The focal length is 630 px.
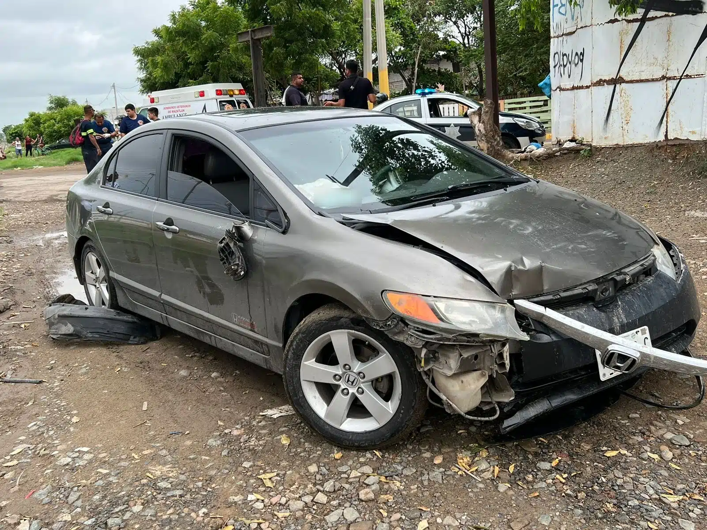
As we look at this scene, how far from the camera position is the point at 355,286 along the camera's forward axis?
2.76 m

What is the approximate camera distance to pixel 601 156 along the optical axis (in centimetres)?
934

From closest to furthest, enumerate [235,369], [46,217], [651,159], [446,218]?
[446,218], [235,369], [651,159], [46,217]

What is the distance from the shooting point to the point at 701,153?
7.95 meters

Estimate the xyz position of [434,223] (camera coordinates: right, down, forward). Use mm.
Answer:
(381, -195, 2988)

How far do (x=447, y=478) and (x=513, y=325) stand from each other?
0.75 meters

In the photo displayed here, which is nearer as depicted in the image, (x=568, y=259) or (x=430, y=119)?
(x=568, y=259)

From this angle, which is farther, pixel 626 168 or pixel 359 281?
pixel 626 168

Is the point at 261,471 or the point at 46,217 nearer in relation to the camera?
the point at 261,471

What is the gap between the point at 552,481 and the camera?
8.71 feet

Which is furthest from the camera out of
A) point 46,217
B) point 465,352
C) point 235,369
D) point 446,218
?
point 46,217

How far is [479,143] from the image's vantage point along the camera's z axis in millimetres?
10281

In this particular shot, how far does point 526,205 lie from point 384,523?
5.73 ft

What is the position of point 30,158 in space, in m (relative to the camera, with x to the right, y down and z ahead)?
(-17.42, -5.73, 34.06)

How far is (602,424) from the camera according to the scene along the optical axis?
9.94ft

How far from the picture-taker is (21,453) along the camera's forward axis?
3230 mm

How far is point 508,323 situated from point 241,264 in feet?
4.70

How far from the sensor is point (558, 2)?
10094 millimetres

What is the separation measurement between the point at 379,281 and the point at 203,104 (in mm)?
20879

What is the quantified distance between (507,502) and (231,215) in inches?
78.9

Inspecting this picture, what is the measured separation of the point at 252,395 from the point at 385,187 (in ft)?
4.74

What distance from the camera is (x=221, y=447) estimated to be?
10.4ft

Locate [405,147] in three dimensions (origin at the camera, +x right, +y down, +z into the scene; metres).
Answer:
(0.32, -0.73, 3.91)
